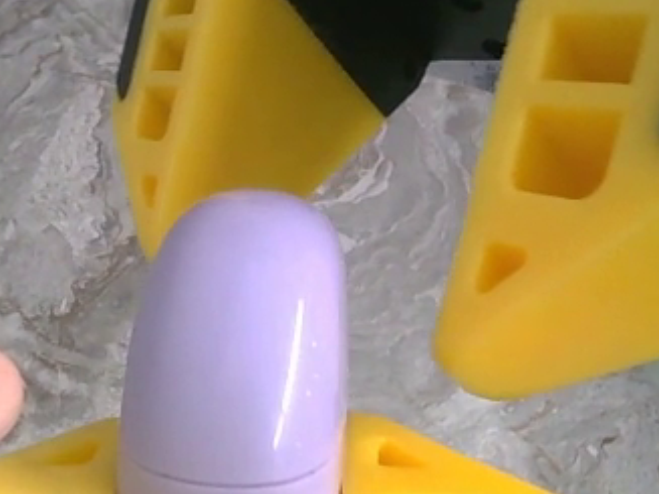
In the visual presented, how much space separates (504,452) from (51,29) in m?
0.411

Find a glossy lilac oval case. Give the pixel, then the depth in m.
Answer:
(236,372), 0.066 m

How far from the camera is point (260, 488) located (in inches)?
2.56

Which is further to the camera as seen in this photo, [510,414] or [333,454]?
[510,414]

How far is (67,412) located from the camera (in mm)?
349

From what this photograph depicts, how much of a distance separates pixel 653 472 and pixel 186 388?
1.348 feet

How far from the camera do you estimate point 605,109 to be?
3.40 inches

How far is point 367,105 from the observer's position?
0.171m

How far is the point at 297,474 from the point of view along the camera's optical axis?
6.6 centimetres

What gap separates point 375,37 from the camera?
0.169 m

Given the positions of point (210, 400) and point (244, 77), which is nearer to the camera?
point (210, 400)

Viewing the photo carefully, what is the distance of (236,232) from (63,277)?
13.94 inches

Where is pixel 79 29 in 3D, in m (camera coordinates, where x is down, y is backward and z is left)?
(-0.162, -0.560, 0.186)

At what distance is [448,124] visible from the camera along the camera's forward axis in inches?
23.65

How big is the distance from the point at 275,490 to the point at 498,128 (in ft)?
0.164

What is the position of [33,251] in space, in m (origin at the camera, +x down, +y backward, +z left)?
(0.003, -0.406, 0.157)

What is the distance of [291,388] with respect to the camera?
67mm

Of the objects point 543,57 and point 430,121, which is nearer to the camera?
point 543,57
